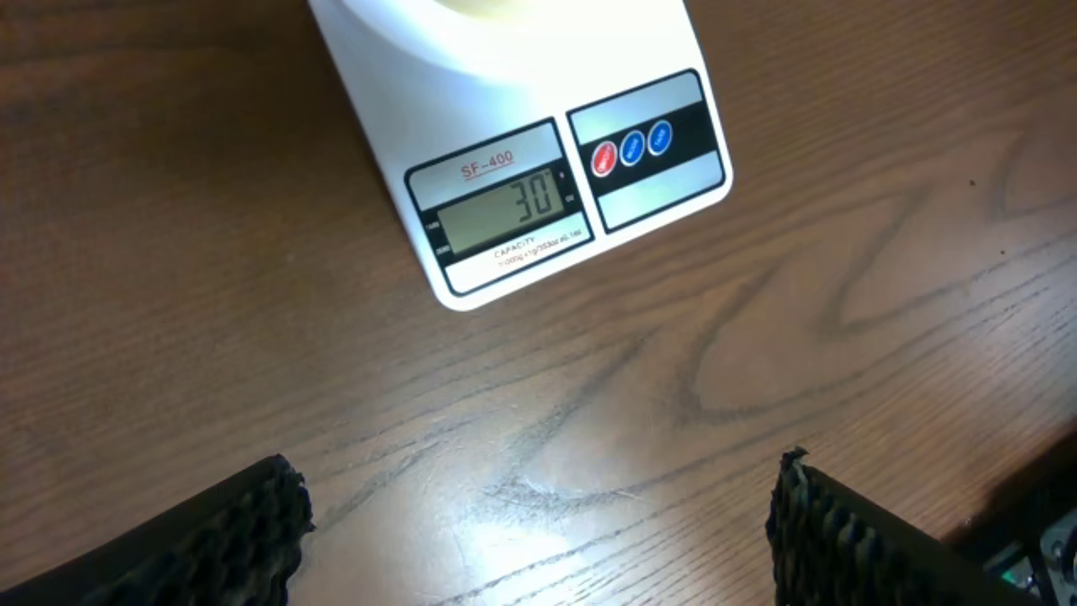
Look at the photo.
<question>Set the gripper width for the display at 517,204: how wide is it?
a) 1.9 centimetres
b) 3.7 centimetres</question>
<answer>a</answer>
